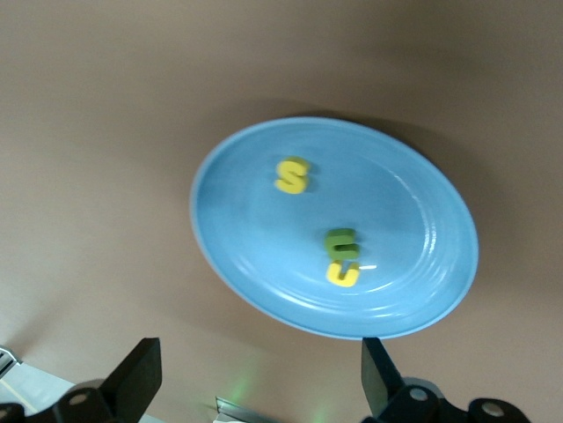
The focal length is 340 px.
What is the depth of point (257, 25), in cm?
18.2
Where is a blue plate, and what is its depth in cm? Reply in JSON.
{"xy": [260, 233], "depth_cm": 27.0}
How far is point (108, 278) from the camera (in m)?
0.405
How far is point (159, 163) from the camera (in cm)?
26.6
